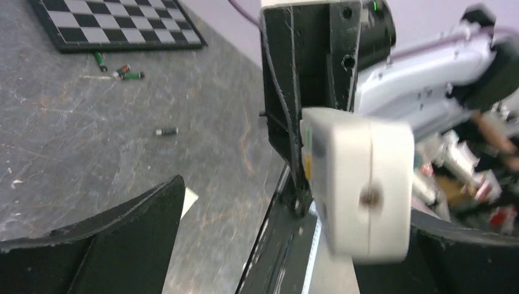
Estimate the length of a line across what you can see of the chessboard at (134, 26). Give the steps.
Physical size: about 31.0 cm
Opposite edges: (42, 26), (194, 26)
Size in the image = 194 - 42 = 152 px
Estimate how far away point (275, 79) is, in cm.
17.6
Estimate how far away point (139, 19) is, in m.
0.564
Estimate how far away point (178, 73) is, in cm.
57.6
